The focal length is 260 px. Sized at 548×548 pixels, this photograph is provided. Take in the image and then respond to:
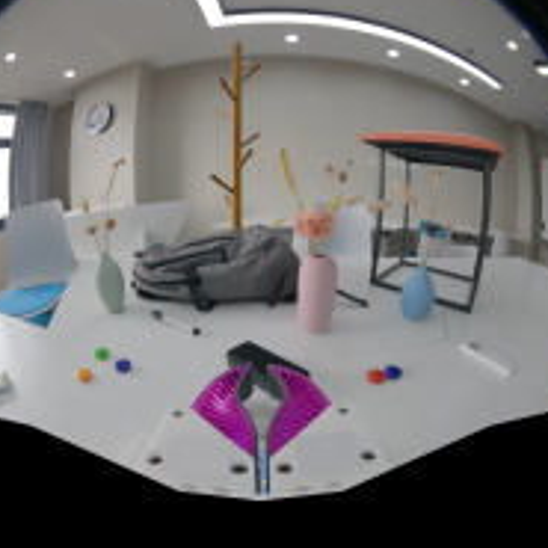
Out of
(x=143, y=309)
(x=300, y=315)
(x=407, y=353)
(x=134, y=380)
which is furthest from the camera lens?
(x=143, y=309)

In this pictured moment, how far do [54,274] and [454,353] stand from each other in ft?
4.786

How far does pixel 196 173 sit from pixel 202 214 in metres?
0.460

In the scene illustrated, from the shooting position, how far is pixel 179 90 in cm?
218.7

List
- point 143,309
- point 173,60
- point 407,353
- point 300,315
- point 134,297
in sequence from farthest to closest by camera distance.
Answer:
point 173,60 → point 134,297 → point 143,309 → point 300,315 → point 407,353

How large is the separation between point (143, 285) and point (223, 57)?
9.173 feet

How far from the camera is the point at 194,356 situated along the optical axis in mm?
427

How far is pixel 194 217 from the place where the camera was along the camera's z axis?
2690mm

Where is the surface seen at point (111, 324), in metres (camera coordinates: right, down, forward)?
(-0.375, 0.120, 0.508)

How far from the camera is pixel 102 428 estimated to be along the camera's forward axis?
234 millimetres

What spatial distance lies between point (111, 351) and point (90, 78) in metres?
3.263

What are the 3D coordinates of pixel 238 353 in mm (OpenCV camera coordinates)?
(-54, 125, 388)

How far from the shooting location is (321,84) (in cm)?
217.1

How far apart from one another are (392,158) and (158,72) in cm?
285.8

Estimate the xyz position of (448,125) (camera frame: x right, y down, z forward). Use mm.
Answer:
(2186, -1778, 2202)

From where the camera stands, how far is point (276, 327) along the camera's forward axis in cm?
54.4

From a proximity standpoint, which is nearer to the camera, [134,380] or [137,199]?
[134,380]

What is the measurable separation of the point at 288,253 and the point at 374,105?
2.599 meters

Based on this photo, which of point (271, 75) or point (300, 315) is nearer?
point (300, 315)

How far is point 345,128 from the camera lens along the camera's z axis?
7.654 ft

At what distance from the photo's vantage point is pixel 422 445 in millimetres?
222

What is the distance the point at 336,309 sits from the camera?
2.041 ft

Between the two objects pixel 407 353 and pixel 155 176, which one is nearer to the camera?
pixel 407 353
